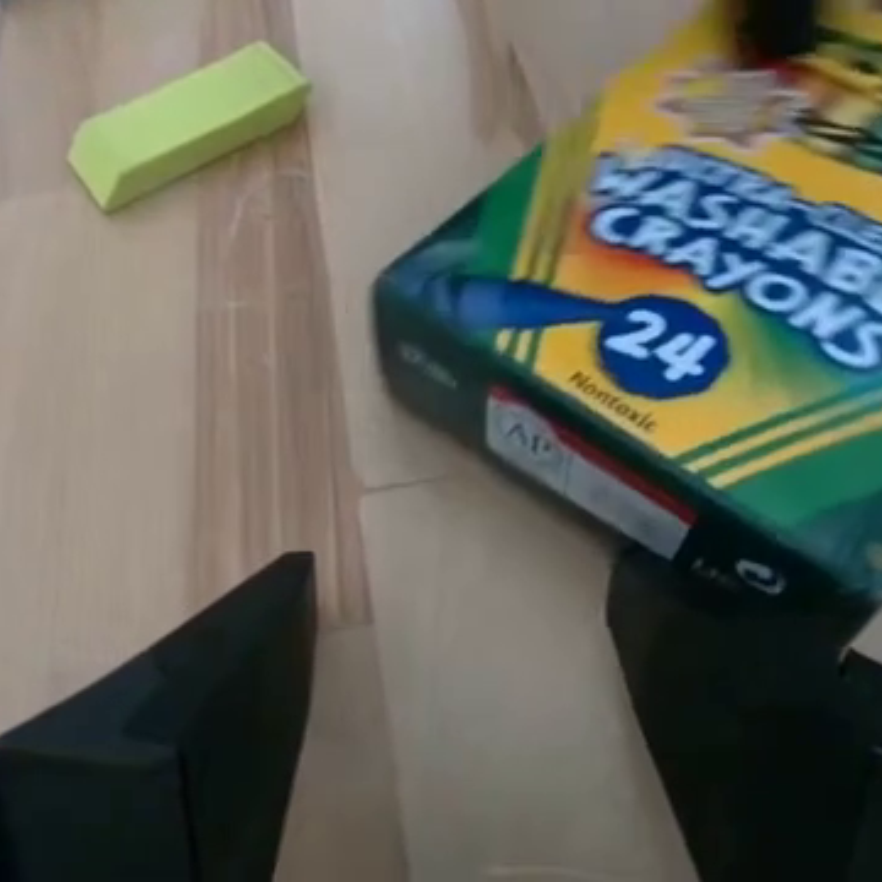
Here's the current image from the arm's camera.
Camera frame question: should the TCP go up or down to point at the yellow-green crayon box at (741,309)?
up

How far should the hand move laterally to line up with the yellow-green crayon box (m)? Count right as positive.
0.032

